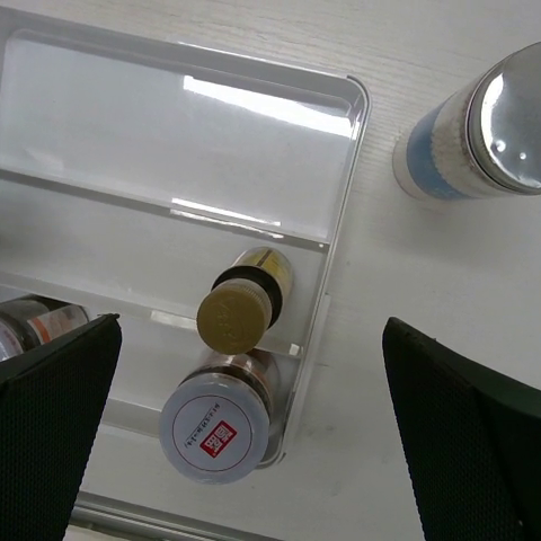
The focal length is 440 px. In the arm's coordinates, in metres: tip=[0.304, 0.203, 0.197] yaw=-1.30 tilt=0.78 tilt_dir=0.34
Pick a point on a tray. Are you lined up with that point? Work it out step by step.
Tray: pixel (124, 162)
Where the gripper would land if it went straight down: (257, 311)
Gap right in the picture ≈ -0.114 m
Gap up in the picture ≈ 0.079 m
Picture right, in the arm's axes = (cos(yaw), sin(yaw)) = (cos(-1.30), sin(-1.30)) = (0.267, -0.964)
Picture up, in the arm's axes = (-sin(yaw), cos(yaw)) = (0.964, 0.267)
Move = gap right * picture right + gap up * picture up = -0.114 * (0.267, -0.964) + 0.079 * (0.964, 0.267) = (0.046, 0.131) m
Target = tip + move = (0.304, 0.203) + (0.046, 0.131) = (0.350, 0.334) m
Distance to move = sqrt(0.046^2 + 0.131^2) = 0.139 m
Lined up (within 0.02 m)? 0.139 >= 0.02, so no
